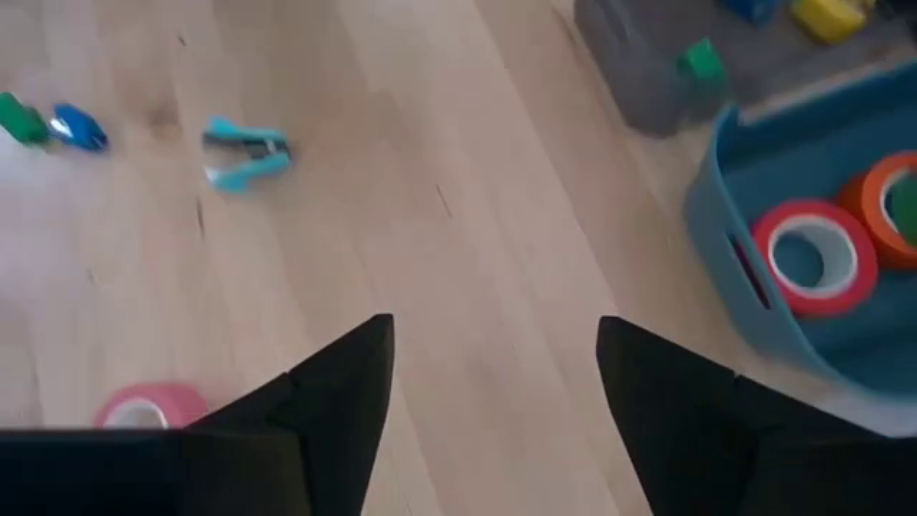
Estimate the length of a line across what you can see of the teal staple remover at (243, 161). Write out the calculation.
Actual size: about 4.7 cm
Opposite edges: (236, 193), (251, 127)
Apparent size = sqrt((251 - 236)^2 + (193 - 127)^2) = 68 px
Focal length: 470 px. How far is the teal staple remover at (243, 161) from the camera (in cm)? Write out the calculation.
Distance from the camera = focal length * actual size / apparent size = 470 * 4.7 / 68 = 32.5 cm
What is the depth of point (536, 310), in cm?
28.4
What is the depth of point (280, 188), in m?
0.323
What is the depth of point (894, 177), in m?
0.248
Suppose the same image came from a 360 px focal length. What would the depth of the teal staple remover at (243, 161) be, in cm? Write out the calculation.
Distance from the camera = focal length * actual size / apparent size = 360 * 4.7 / 68 = 24.9 cm
